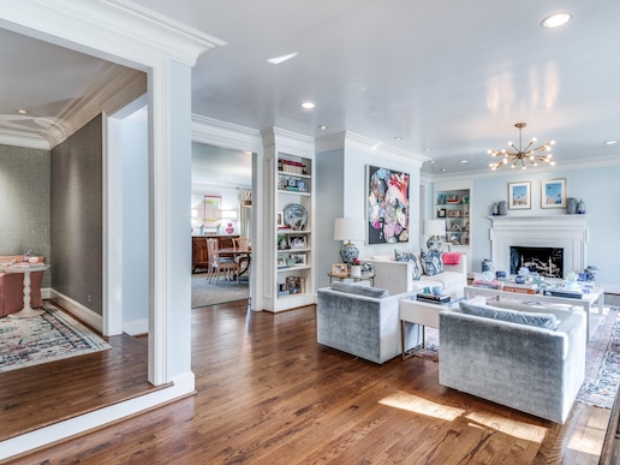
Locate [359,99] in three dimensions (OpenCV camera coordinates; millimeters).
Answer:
(559, -1468, 3879)

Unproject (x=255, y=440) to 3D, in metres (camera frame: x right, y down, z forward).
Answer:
(-0.33, 1.29, 2.22)

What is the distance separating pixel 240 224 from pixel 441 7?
954cm

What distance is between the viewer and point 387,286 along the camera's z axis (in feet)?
16.9

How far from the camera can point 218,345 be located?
155 inches

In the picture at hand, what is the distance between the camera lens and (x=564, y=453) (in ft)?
6.43

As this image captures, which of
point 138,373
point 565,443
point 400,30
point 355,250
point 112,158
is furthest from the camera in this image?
point 355,250

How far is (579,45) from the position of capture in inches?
101

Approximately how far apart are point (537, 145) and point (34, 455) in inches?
277

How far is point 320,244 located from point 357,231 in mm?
978

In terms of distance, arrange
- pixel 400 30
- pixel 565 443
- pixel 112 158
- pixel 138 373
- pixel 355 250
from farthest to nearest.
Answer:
pixel 355 250, pixel 112 158, pixel 138 373, pixel 400 30, pixel 565 443

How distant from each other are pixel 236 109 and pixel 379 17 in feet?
7.95

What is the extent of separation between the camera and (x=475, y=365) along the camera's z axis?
2549mm

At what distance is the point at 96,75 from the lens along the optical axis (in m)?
3.50

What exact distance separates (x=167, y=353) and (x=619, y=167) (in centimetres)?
819

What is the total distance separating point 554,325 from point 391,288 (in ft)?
9.26

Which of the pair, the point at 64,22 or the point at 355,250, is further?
the point at 355,250

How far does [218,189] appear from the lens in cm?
1114

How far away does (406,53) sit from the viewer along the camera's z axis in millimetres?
2823

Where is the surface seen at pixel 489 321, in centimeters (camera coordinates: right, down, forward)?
(130, 64, 247)

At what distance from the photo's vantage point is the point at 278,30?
100 inches

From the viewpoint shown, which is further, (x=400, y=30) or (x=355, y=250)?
(x=355, y=250)

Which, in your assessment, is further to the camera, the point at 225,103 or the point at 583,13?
the point at 225,103
